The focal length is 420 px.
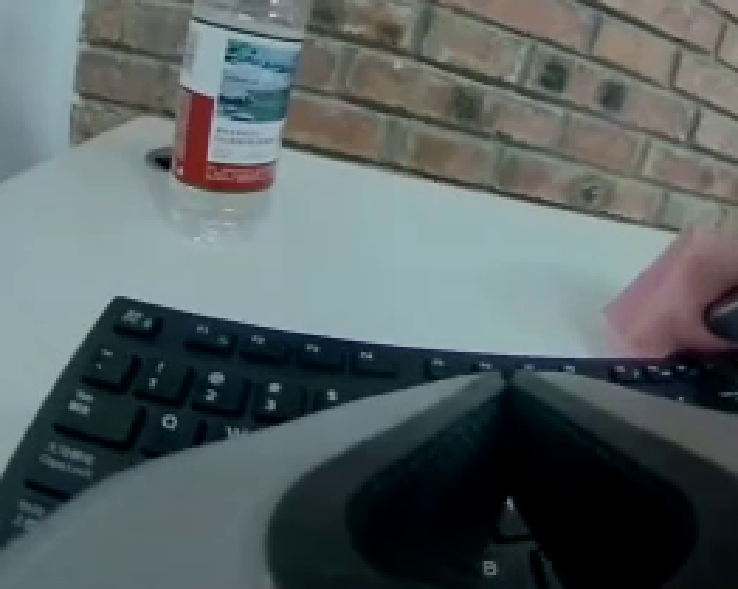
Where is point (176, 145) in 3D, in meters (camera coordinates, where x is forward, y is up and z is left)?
(0.238, 0.080, 0.115)

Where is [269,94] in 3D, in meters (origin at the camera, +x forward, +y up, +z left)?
(0.221, 0.105, 0.059)

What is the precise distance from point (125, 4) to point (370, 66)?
0.267 meters

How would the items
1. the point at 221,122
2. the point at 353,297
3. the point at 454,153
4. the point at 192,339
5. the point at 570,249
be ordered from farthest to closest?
the point at 454,153
the point at 570,249
the point at 353,297
the point at 221,122
the point at 192,339

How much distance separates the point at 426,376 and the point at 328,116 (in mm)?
333

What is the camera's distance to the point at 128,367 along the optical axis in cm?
14.5

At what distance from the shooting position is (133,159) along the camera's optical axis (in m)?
0.336

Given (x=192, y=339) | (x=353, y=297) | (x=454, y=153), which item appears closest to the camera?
(x=192, y=339)

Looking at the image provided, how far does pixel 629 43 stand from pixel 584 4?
7.3cm

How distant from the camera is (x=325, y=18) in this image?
0.364m

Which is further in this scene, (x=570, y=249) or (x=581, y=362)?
(x=570, y=249)

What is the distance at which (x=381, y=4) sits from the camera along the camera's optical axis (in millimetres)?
353

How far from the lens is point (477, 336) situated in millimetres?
239

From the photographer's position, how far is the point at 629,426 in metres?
0.075

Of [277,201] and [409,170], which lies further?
[409,170]

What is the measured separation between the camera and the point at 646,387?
17.5 centimetres

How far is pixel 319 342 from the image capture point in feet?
0.572

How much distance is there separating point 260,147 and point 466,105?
0.256 m

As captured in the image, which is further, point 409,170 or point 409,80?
point 409,170

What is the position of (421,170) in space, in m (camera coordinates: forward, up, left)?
(0.447, 0.133, -0.053)

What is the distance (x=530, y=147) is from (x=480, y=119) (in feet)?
0.226

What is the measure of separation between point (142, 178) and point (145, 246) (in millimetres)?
95

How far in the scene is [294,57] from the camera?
0.724ft
